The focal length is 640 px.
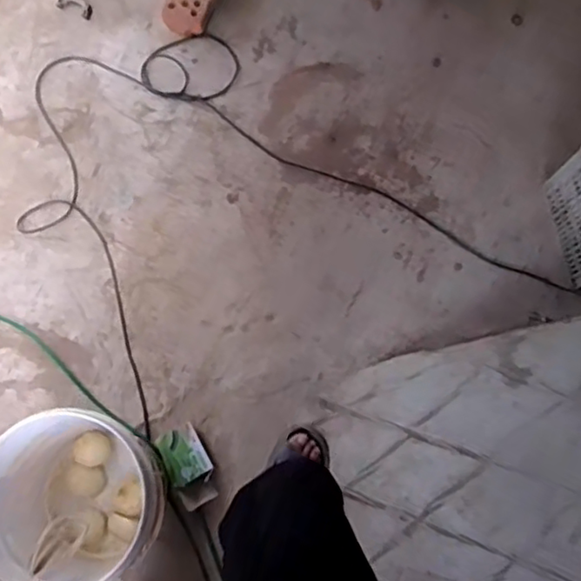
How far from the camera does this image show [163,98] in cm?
157.7

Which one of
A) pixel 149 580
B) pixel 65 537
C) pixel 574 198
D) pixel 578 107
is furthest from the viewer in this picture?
pixel 578 107

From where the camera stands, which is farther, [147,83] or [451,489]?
[147,83]

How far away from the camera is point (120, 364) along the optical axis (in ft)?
4.686

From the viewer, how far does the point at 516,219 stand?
5.118 ft

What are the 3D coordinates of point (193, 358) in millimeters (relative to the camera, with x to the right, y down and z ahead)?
(-220, 154, 1439)

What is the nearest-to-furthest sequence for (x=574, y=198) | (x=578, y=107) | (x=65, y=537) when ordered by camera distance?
(x=65, y=537) → (x=574, y=198) → (x=578, y=107)

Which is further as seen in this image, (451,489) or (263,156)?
(263,156)

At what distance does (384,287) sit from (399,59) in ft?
2.034

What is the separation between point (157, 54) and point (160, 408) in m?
0.880

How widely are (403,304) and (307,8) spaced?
829mm

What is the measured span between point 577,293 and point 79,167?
4.003 ft

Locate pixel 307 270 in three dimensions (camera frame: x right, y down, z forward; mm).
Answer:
(39, -46, 1515)

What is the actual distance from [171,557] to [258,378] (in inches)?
16.39

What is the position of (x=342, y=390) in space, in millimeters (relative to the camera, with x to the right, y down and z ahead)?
(116, 224, 1451)

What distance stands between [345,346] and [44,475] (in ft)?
2.328

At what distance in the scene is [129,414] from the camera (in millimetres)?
1409

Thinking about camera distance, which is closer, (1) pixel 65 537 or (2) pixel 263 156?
(1) pixel 65 537

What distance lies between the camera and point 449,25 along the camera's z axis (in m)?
1.713

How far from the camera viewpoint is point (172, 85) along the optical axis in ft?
5.197

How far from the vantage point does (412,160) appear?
1.583 m

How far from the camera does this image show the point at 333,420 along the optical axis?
4.697 feet

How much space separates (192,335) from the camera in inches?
57.09
